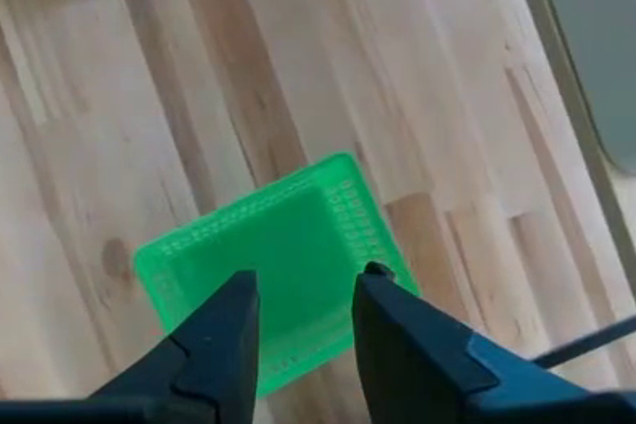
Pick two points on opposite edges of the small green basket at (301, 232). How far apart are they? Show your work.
Real span ≈ 11.4 cm
Edges: (238, 201), (318, 365)
Span in pixels = √((318 − 238)² + (365 − 201)²) = 182 px
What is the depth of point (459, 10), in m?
0.42
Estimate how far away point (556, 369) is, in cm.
40.8
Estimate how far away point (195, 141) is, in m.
0.38
